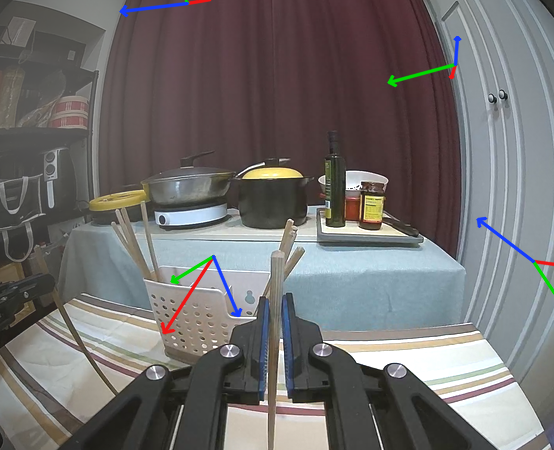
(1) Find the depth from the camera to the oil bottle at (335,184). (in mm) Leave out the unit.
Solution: 631
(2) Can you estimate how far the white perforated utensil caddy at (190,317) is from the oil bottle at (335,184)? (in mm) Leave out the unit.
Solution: 492
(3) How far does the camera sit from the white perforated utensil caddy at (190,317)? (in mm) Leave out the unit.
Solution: 300
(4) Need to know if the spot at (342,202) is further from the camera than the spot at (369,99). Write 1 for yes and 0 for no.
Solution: 0
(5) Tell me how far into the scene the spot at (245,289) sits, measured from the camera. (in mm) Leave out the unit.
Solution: 343
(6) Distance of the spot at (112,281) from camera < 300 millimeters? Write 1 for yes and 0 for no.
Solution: 0
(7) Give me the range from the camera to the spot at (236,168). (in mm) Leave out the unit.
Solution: 1076
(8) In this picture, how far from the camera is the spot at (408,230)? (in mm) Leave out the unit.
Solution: 589
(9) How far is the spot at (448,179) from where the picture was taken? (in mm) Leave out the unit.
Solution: 741
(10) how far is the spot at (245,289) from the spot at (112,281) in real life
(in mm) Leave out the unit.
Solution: 571
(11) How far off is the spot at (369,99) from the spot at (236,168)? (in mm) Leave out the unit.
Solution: 676
